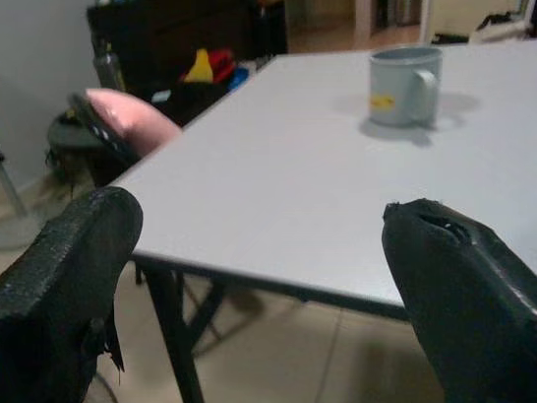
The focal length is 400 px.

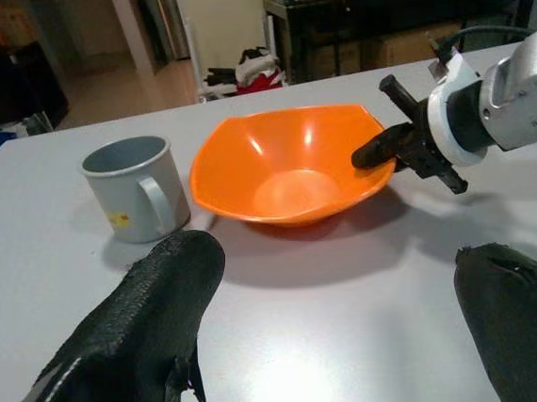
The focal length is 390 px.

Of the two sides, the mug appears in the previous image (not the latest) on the right.
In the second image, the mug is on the left.
